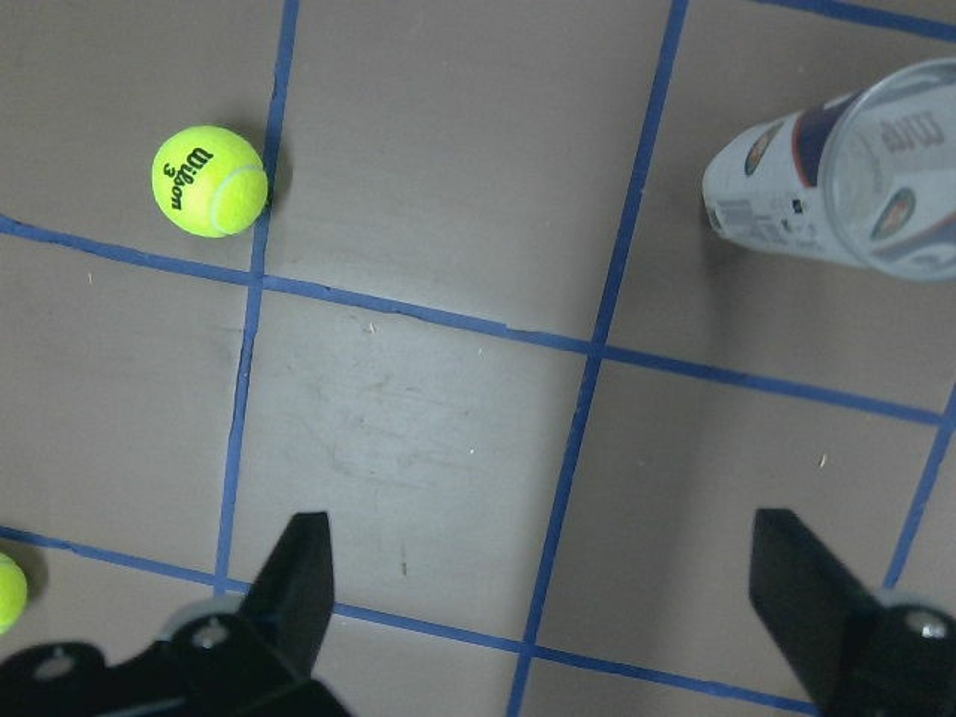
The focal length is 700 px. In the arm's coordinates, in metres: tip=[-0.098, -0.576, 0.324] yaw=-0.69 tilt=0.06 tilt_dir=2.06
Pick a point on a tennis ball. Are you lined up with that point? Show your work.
Tennis ball: at (211, 187)
Going straight down, the gripper lands at: (543, 327)
Gap right in the image: about -0.190 m
Gap up in the image: about 0.092 m
Image right, in the arm's axes = (cos(yaw), sin(yaw)) = (cos(-0.69), sin(-0.69)) = (0.771, -0.637)
Image up, in the arm's axes = (-sin(yaw), cos(yaw)) = (0.637, 0.771)
Move = gap right * image right + gap up * image up = -0.190 * (0.771, -0.637) + 0.092 * (0.637, 0.771) = (-0.088, 0.192) m
Target = tip + move = (-0.098, -0.576) + (-0.088, 0.192) = (-0.186, -0.384) m
Distance to move = sqrt((-0.088)^2 + 0.192^2) = 0.211 m
Lined up (within 0.02 m)? 0.211 >= 0.02, so no
